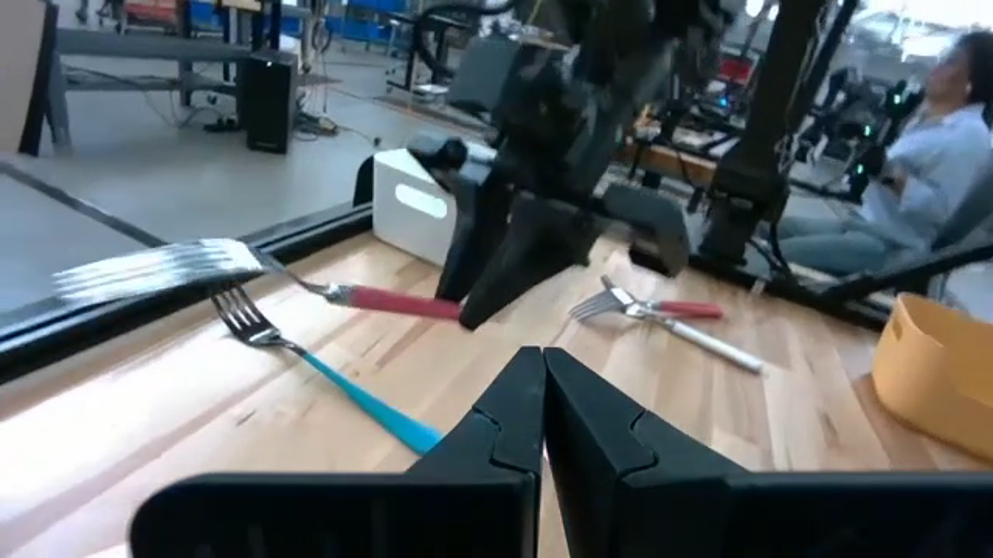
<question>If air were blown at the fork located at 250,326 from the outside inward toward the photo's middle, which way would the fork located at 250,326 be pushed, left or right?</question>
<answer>right</answer>
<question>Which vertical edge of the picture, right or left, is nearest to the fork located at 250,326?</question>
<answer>left</answer>
